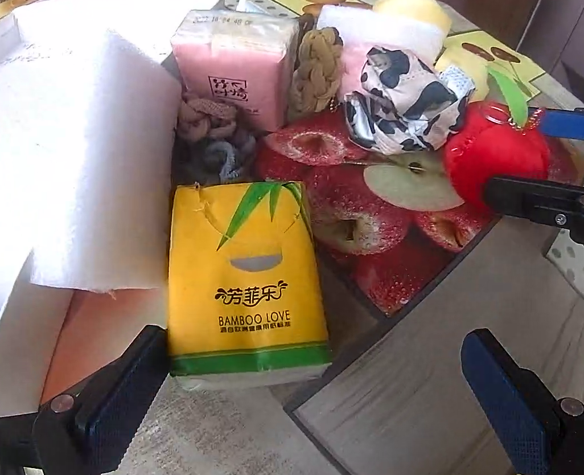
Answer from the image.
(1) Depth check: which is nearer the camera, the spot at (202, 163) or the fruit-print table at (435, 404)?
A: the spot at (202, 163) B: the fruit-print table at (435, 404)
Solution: B
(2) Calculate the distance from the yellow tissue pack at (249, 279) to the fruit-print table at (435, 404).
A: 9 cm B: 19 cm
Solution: A
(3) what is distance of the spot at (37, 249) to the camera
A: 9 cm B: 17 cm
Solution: A
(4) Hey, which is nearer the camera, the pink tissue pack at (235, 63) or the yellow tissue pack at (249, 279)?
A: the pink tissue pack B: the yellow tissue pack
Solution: B
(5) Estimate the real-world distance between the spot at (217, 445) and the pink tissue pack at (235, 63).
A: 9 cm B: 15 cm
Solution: B
